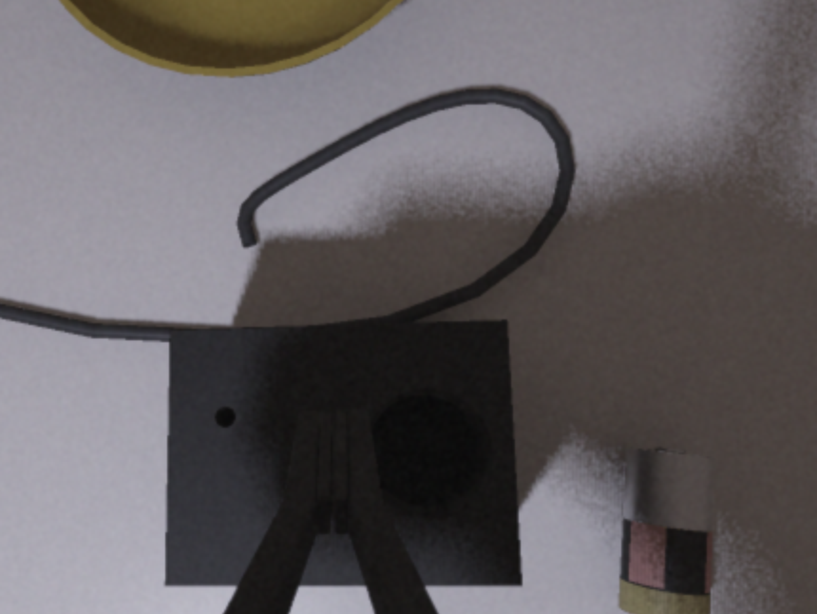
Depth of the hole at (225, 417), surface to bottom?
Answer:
0.9cm
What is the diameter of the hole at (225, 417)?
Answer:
0.6cm
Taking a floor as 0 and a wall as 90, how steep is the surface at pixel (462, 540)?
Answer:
0 degrees
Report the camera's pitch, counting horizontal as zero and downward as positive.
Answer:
80 degrees
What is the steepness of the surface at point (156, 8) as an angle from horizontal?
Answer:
32 degrees
